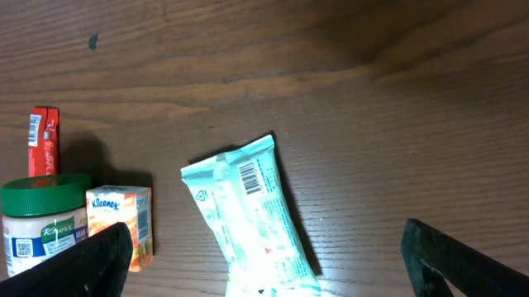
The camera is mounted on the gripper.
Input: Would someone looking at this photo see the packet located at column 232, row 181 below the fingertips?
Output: no
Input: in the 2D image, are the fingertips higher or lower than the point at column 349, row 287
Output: higher
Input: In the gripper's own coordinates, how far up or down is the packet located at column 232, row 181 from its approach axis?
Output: down 4.3 cm
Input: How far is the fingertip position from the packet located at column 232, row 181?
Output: 12.2 cm
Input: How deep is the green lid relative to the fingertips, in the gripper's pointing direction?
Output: 11.1 cm
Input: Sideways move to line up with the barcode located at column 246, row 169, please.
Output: left 1.3 cm
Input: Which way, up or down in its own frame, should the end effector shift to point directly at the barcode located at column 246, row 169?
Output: down
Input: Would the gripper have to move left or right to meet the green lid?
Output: left
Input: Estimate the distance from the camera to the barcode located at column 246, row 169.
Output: 21.5 cm
